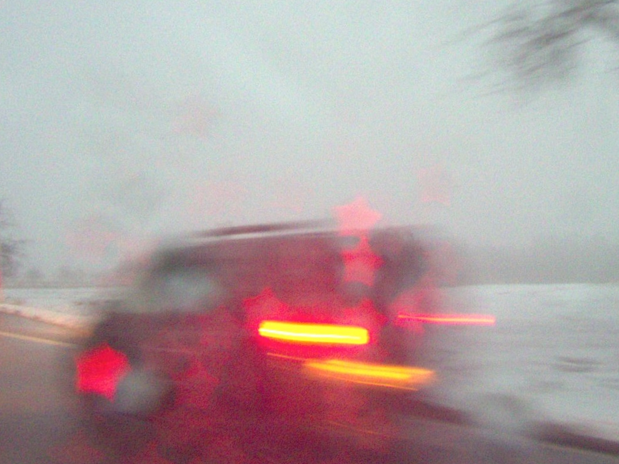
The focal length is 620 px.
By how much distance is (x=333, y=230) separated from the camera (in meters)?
4.16

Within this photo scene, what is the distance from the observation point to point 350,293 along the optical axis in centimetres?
369

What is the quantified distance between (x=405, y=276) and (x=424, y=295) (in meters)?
0.19

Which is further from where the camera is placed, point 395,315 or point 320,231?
point 320,231

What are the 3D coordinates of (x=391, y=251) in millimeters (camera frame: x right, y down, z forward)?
(497, 114, 3680)

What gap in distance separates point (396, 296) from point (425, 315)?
21 centimetres

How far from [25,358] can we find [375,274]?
10.4 meters

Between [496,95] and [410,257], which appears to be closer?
[496,95]

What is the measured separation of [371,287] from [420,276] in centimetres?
35

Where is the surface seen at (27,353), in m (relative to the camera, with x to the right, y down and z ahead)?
(-5.43, 2.34, 13.04)

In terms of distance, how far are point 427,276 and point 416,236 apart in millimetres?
241

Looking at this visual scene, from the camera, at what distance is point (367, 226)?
12.7 ft

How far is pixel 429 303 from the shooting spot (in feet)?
11.6

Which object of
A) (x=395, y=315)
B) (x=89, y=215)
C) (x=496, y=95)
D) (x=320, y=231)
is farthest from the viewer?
(x=320, y=231)

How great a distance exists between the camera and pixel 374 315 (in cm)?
352

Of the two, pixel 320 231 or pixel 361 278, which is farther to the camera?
pixel 320 231

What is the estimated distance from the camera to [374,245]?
3.76 metres

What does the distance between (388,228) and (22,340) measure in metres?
14.5

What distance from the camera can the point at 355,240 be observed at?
152 inches

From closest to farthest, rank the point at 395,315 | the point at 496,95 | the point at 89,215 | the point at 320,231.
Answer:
the point at 496,95
the point at 89,215
the point at 395,315
the point at 320,231

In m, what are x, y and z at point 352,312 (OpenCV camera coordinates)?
(0.27, 0.46, 3.67)

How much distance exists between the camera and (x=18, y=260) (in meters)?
45.1

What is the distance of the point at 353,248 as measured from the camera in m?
3.82
